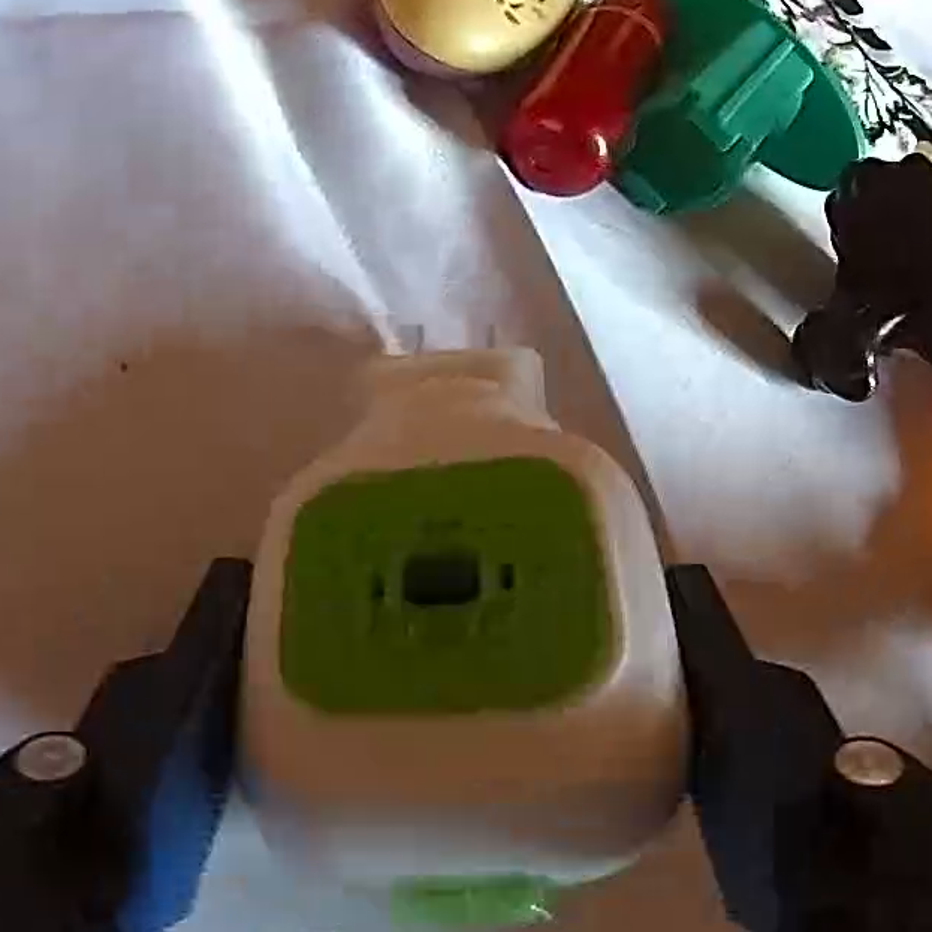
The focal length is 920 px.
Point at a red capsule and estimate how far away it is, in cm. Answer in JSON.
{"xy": [566, 129], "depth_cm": 18.6}
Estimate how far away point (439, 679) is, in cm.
8.8
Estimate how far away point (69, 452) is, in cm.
12.5
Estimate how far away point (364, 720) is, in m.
0.086
